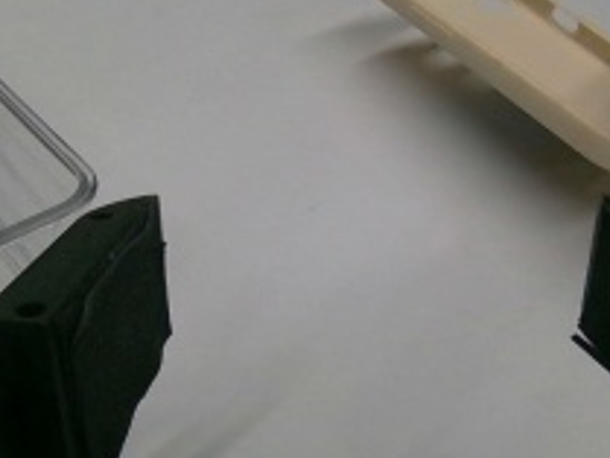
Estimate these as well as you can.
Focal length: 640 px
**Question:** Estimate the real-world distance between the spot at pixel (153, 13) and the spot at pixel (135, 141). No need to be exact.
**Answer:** 0.11m

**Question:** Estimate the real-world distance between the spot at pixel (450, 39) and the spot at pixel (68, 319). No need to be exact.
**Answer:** 0.23m

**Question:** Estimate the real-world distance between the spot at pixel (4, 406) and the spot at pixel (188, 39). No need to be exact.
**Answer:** 0.28m

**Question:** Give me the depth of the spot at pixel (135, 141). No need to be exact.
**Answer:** 0.26m

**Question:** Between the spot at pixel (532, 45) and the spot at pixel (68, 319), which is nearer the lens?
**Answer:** the spot at pixel (68, 319)

